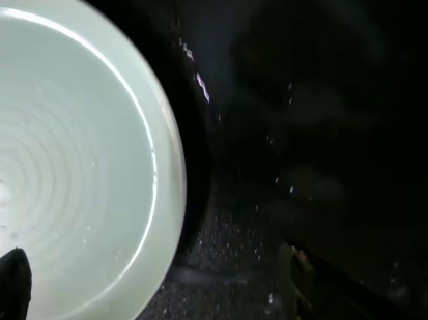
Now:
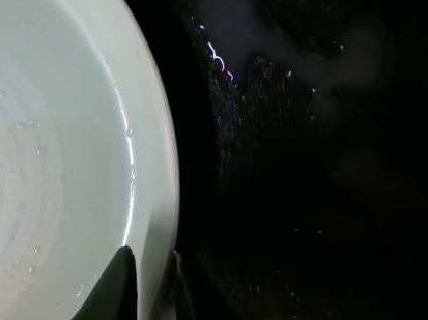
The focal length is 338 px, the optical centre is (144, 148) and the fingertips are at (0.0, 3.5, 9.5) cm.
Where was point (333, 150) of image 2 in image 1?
[284, 164]
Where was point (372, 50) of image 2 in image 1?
[308, 102]
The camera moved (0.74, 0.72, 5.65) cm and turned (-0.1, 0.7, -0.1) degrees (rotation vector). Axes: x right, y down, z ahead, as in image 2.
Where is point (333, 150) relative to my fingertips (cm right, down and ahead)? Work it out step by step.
In image 1: (284, 164)
Lens distortion: small
Without the rotation = (284, 164) rotated by (0.1, -0.7, 0.1) degrees = (279, 164)
Parallax in x = 279 - 333 = -54 px
Pixels from centre = 279 - 144 = 135 px
Depth = (focal length * move right - pixels from centre * move ahead) / parallax = (338 * 0.74 - 135 * 5.65) / (-54) = (250.12 - 762.75) / (-54) = -512.63 / (-54) = 9.5 cm
Right of the camera = (x - centre x) * depth / focal length = (333 - 144) * 9.5 / 338 = 5.3 cm
Down from the camera = (y - centre y) * depth / focal length = (150 - 148) * 9.5 / 338 = 0.1 cm
From the fingertips = (right, down, depth) - fingertips = (5.3, 0.1, 9.5) - (0.0, 3.5, 9.5) = (5.3, -3.4, 0.0) cm
Would closing now pinch that exact spot? no
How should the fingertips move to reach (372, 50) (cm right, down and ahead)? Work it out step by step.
In image 1: (308, 102)
Lens distortion: small
Without the rotation = (308, 102) rotated by (0.1, -0.7, 0.1) degrees = (303, 102)
Parallax in x = 303 - 372 = -69 px
Pixels from centre = 303 - 144 = 159 px
Depth = (focal length * move right - pixels from centre * move ahead) / parallax = (338 * 0.74 - 159 * 5.65) / (-69) = (250.12 - 898.35) / (-69) = -648.23 / (-69) = 9.4 cm
Right of the camera = (x - centre x) * depth / focal length = (372 - 144) * 9.4 / 338 = 6.3 cm
Down from the camera = (y - centre y) * depth / focal length = (50 - 148) * 9.4 / 338 = -2.7 cm
From the fingertips = (right, down, depth) - fingertips = (6.3, -2.7, 9.4) - (0.0, 3.5, 9.5) = (6.3, -6.2, -0.1) cm
Would closing now pinch that exact spot? no
